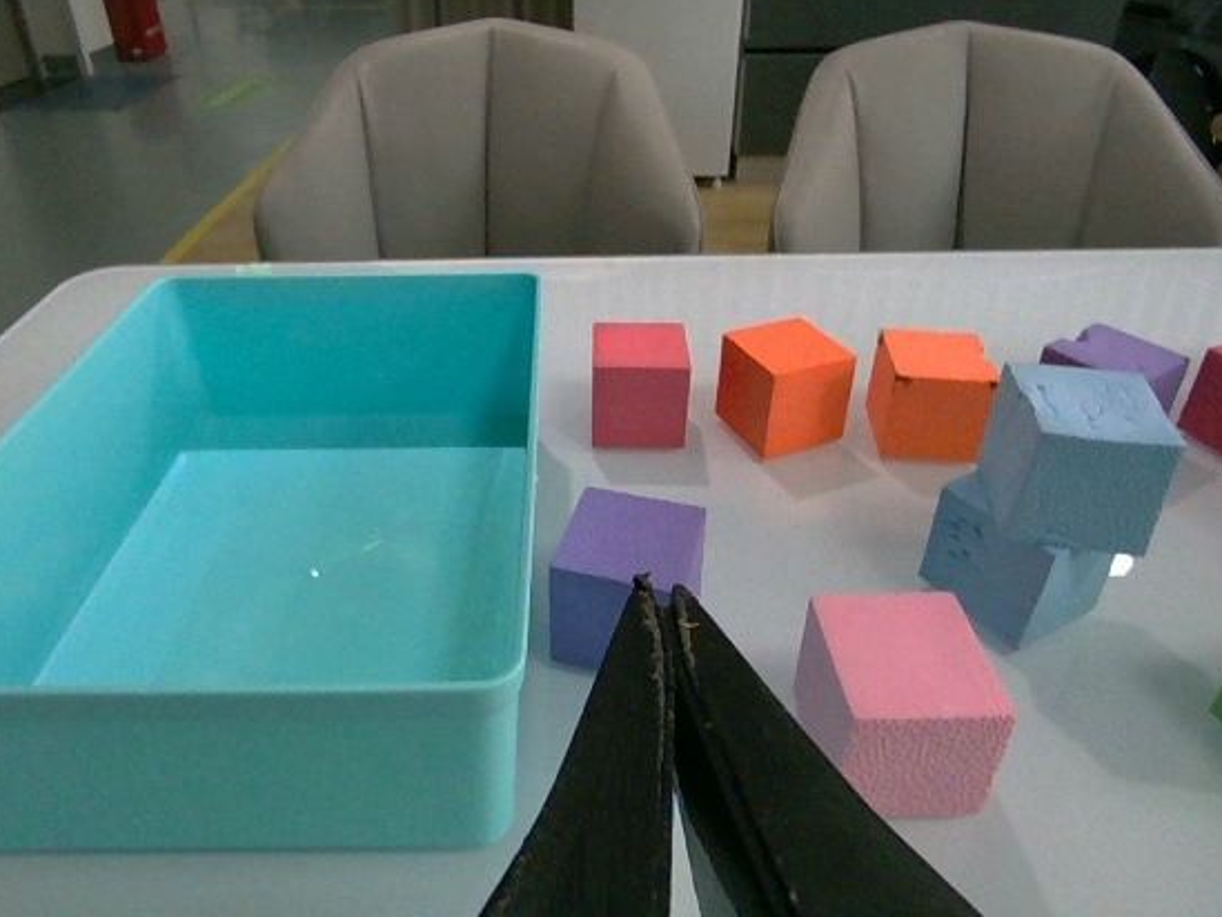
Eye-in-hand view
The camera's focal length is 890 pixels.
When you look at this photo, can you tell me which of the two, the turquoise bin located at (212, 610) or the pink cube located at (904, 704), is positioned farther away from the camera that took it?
The turquoise bin is further away.
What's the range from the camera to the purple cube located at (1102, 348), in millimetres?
541 millimetres, roughly.
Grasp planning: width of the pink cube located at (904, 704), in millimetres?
86 millimetres, roughly.
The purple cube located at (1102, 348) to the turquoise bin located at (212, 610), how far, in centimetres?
About 53.5 centimetres apart.
